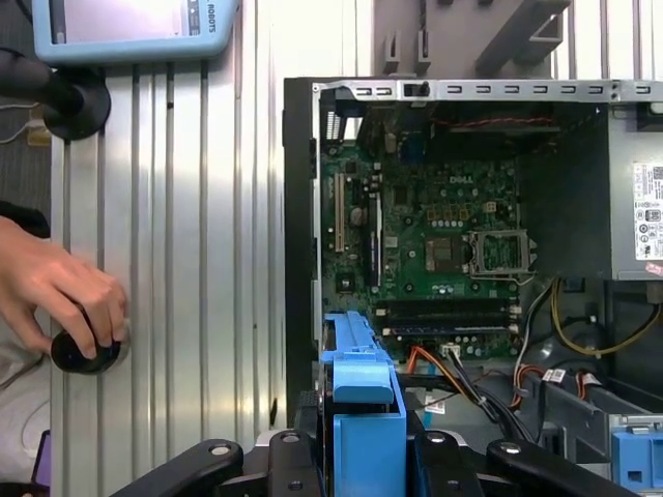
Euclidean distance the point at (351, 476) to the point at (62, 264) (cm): 42
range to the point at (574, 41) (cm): 49
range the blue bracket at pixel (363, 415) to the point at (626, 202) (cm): 32
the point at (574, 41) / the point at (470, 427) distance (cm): 48
